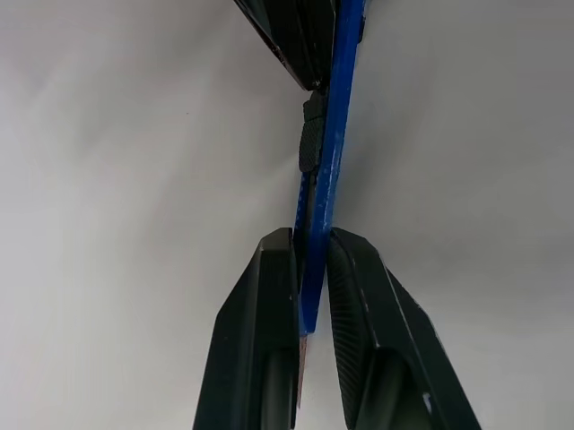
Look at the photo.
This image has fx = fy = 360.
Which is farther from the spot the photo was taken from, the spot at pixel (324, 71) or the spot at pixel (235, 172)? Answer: The spot at pixel (235, 172) is deeper.
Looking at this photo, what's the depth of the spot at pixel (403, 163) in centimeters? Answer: Close to 9.4cm.
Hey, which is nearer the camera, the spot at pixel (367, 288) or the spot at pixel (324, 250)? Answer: The spot at pixel (367, 288) sits closer.
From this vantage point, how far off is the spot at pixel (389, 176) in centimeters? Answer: About 9.5cm.
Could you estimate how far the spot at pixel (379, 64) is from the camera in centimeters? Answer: 9.6cm or so.
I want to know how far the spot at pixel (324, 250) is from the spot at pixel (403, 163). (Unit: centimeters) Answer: It's about 3.1cm.
